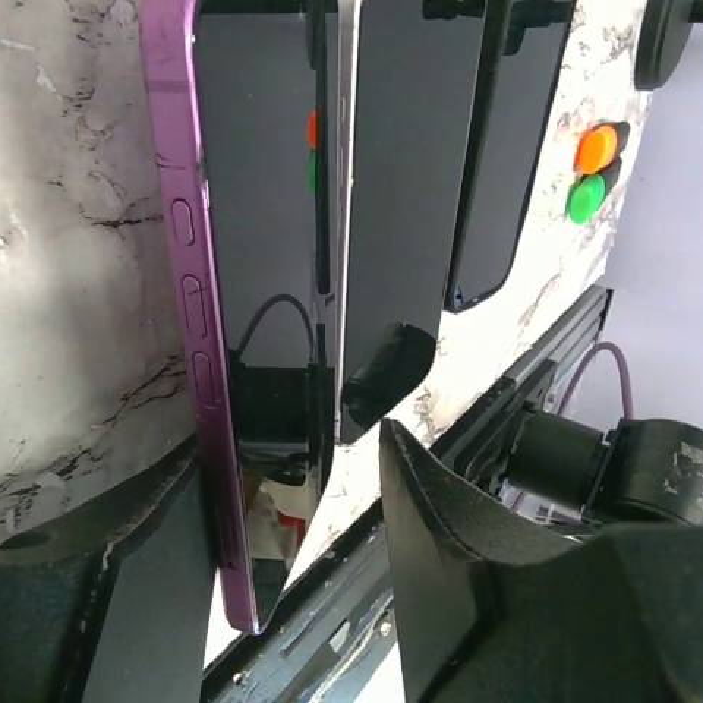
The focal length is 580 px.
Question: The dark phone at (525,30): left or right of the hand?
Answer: Right

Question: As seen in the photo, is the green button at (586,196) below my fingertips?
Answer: No

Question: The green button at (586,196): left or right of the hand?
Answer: Right

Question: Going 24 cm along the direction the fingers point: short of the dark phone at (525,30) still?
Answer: No

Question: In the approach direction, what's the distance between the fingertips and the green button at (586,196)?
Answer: Approximately 24.3 cm

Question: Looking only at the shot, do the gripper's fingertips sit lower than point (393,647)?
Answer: No

